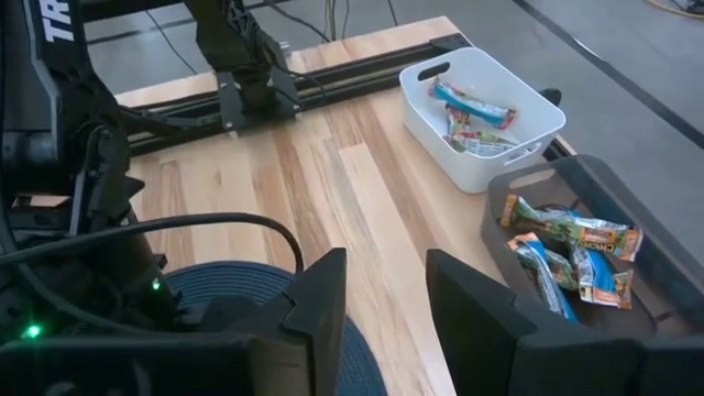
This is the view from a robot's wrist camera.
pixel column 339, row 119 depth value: 0.58 meters
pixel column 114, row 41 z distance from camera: 2.44 meters
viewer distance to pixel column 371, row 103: 0.60 meters
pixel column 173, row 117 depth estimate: 0.58 meters
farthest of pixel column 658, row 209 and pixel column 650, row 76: pixel column 650, row 76
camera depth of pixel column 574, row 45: 2.07 meters
